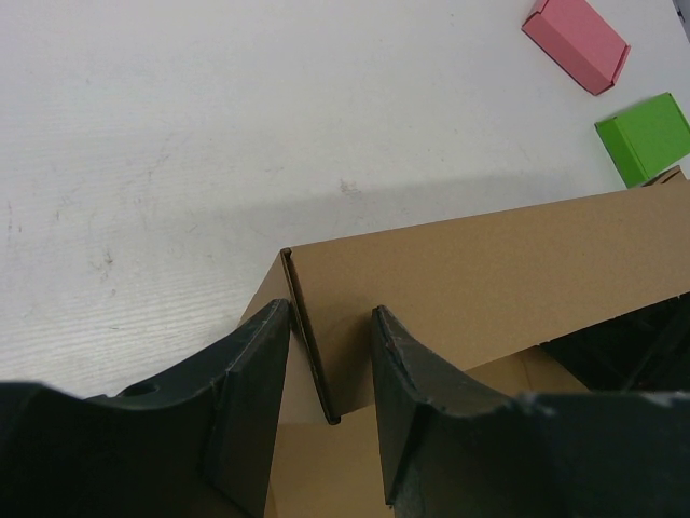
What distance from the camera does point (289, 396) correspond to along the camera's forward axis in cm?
17.2

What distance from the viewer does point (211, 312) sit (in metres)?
0.308

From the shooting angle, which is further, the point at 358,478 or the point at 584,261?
the point at 358,478

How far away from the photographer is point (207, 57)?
1.147ft

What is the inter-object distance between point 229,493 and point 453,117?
42.3 centimetres

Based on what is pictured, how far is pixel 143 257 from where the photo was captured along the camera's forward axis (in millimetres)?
299

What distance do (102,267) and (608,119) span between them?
55.0 cm

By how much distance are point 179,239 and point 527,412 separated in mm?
310

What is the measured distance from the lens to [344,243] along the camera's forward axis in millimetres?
161

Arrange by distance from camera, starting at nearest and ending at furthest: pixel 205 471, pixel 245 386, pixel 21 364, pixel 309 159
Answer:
pixel 205 471 → pixel 245 386 → pixel 21 364 → pixel 309 159

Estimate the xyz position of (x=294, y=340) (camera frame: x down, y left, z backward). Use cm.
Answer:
(2.8, 1.8, -15.8)

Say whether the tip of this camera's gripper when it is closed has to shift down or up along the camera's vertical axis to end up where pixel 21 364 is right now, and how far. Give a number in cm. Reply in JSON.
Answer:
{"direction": "down", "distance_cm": 4.5}

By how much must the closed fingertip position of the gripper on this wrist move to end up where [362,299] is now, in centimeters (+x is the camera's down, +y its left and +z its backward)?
(-0.4, -1.2, -0.7)

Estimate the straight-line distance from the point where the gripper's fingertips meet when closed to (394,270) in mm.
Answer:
32

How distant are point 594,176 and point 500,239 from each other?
1.274 feet

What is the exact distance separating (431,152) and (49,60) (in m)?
0.321

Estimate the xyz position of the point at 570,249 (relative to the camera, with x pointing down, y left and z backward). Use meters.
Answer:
(-0.007, -0.107, -0.197)

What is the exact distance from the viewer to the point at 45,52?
305 millimetres

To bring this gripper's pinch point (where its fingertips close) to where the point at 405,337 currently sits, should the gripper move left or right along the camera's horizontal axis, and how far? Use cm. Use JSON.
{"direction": "right", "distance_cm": 2.1}

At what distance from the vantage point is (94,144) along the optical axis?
0.303 meters

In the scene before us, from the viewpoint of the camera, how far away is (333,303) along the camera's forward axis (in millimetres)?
153

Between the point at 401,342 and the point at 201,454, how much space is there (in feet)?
0.181

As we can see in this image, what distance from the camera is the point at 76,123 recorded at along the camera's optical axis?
30.2 cm

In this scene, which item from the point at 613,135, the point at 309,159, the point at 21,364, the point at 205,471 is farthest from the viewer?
the point at 613,135

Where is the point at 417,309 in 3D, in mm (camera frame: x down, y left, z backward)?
(17, -29, -162)

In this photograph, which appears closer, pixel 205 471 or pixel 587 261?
pixel 205 471

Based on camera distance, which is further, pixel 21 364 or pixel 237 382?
pixel 21 364
